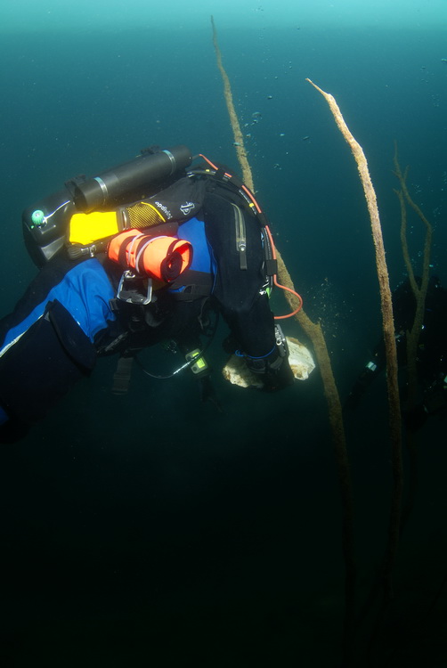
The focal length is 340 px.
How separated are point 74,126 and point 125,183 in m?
32.9

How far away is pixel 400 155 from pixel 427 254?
24648 mm

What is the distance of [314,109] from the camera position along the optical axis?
28766 mm

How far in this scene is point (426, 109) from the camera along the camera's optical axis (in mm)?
28172

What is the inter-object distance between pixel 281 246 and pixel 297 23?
3169 inches

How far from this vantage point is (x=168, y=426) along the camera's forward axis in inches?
267

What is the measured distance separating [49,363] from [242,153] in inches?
156

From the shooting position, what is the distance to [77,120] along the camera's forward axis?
29.4m

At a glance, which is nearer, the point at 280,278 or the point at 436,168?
the point at 280,278

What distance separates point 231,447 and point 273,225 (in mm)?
12320

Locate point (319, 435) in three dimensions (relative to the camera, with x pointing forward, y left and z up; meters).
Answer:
(6.75, -1.89, -2.00)

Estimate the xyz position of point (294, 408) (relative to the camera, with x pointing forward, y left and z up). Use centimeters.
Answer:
(705, -146, -153)

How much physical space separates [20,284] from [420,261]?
557 inches

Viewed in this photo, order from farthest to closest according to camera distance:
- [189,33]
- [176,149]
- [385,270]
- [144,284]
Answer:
[189,33] > [176,149] > [144,284] > [385,270]

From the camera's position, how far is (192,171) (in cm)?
283

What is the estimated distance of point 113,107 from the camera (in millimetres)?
35062

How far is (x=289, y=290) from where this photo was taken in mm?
2809

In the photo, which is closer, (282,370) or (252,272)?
(252,272)

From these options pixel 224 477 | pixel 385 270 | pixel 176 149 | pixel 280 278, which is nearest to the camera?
pixel 385 270

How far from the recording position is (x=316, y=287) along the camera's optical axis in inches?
486

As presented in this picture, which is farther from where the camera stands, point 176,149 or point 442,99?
point 442,99

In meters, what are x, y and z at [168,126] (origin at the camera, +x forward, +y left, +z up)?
(32.19, 5.16, 19.51)

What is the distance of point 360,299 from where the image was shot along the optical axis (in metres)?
11.2
